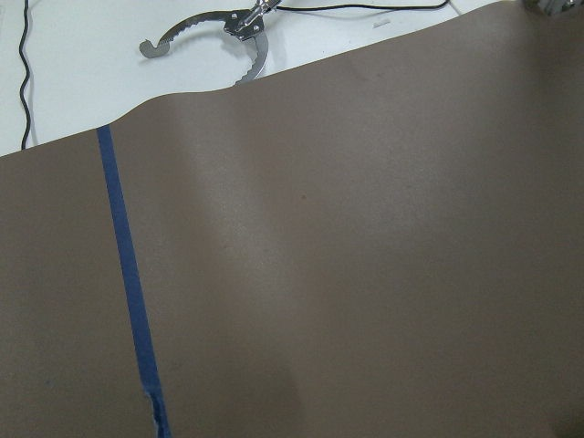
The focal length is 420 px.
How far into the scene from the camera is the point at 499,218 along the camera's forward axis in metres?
0.272

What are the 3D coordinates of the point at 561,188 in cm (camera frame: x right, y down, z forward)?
(17.8, -2.2, 28.0)

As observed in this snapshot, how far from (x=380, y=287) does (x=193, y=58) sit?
0.382 m

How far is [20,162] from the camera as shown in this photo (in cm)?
31.4

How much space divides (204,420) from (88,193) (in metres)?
0.174

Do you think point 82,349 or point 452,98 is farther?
point 452,98

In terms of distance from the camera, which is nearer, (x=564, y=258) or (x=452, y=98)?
(x=564, y=258)

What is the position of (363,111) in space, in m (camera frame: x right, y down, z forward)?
(0.054, -0.083, 0.319)

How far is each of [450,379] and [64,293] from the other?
0.234 m

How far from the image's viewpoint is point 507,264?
0.258 metres

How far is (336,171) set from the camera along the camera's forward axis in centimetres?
29.6

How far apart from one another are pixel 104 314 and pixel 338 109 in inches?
8.46

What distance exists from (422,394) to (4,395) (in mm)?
233

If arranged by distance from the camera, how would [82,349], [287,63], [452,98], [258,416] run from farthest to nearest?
1. [287,63]
2. [452,98]
3. [82,349]
4. [258,416]

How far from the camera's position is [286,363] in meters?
0.238

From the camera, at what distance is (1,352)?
0.819 ft

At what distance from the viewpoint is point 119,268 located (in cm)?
27.0

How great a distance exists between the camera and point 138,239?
0.279 metres

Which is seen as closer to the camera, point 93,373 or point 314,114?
point 93,373

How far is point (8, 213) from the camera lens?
294mm

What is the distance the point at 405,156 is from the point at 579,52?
177 millimetres

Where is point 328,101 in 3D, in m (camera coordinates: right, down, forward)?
(0.027, -0.092, 0.326)

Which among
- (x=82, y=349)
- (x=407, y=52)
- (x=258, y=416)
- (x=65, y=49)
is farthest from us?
(x=65, y=49)
